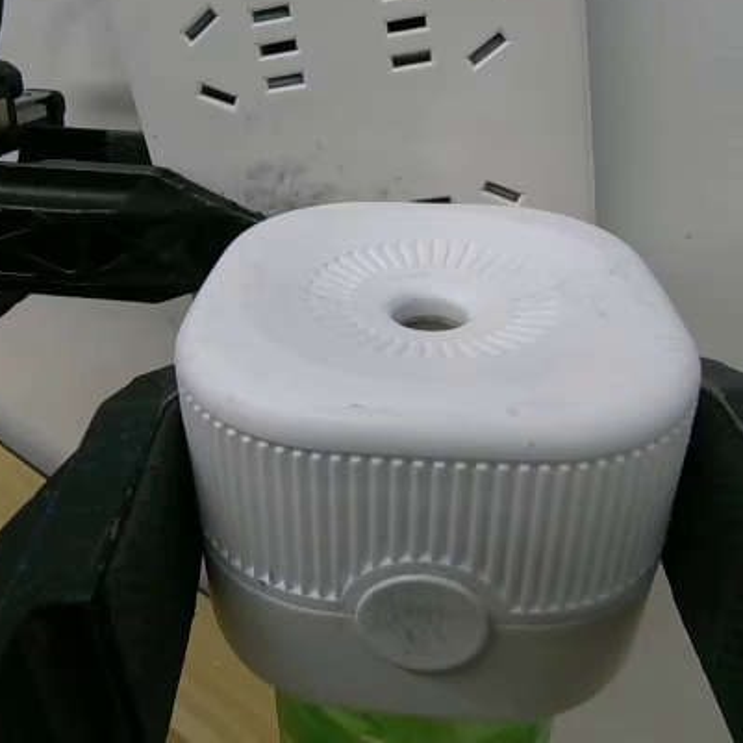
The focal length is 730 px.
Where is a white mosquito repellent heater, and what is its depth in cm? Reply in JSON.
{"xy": [432, 412], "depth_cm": 6.5}
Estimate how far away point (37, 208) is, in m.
0.134
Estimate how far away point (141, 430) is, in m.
0.076
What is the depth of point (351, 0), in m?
0.123
